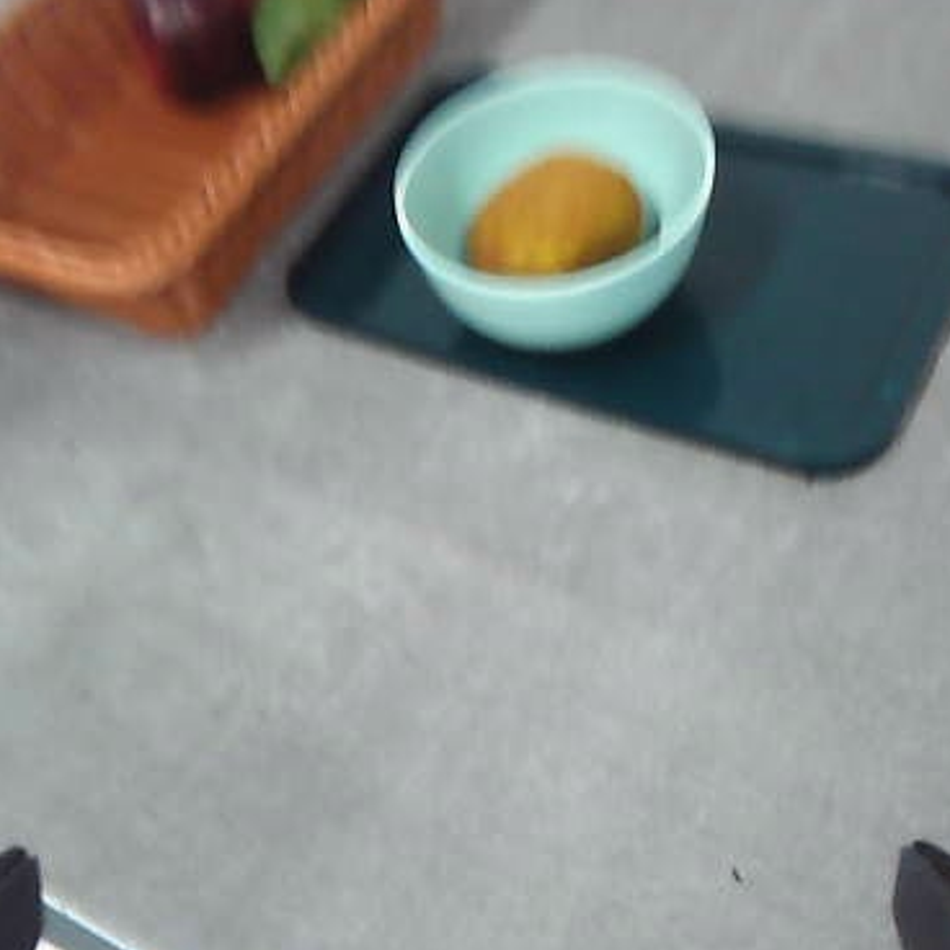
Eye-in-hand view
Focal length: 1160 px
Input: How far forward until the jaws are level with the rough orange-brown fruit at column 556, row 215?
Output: 35.8 cm
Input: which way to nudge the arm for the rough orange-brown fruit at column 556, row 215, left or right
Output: right
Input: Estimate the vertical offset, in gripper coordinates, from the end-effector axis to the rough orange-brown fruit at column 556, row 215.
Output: up by 4.9 cm
